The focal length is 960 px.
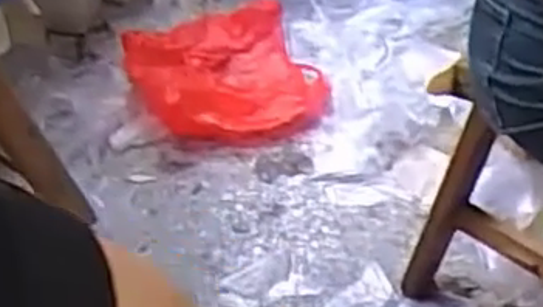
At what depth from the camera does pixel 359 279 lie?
1.319 m

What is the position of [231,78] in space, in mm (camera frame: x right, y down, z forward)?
(-65, -122, 1560)

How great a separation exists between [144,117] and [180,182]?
0.129m

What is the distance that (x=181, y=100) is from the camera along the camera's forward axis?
59.21 inches

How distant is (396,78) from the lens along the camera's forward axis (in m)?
1.555

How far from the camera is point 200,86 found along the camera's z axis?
1560 mm

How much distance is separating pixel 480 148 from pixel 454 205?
103 mm

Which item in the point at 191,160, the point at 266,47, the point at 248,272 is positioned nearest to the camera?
the point at 248,272

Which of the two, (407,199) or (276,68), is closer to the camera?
(407,199)

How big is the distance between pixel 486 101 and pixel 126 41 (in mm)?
832

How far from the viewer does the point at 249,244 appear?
4.512ft

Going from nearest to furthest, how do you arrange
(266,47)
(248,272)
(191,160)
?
(248,272), (191,160), (266,47)

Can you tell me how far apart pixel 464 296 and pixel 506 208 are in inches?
7.56

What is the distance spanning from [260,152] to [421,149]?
0.816 ft

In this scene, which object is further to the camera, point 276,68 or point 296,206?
point 276,68

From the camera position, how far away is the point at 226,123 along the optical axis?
1.500m

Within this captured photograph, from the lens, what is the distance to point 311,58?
63.17 inches

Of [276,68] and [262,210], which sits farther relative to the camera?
[276,68]

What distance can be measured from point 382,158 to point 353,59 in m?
0.195

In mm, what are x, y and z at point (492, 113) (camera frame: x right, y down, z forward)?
(204, -36, 875)

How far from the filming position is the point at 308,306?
129.9cm

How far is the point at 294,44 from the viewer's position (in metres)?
1.642

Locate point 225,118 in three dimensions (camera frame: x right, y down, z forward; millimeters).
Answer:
(-72, -54, 1504)
